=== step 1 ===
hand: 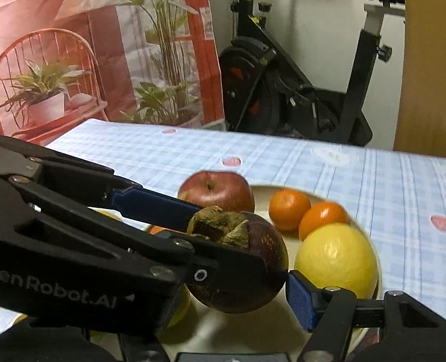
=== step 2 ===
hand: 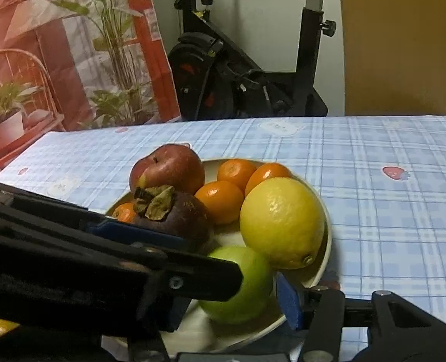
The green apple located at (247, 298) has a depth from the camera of 13 centimeters.
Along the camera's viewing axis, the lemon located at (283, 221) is 16 centimeters out.
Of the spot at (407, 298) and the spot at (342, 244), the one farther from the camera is the spot at (342, 244).
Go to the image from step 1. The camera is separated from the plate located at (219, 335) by 17 centimeters.
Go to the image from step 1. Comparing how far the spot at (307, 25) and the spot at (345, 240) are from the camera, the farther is the spot at (307, 25).
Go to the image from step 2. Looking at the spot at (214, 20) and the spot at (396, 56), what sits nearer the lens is the spot at (396, 56).
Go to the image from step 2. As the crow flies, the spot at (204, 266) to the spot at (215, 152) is 25 centimeters.
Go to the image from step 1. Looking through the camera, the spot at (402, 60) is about 84 centimeters away.
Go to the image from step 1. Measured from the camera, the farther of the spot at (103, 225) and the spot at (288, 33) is the spot at (288, 33).
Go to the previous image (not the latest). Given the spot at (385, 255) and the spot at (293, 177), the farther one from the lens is the spot at (293, 177).
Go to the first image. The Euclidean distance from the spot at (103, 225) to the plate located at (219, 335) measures 13 centimeters.
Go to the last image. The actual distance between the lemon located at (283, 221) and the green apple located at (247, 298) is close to 5 centimeters.
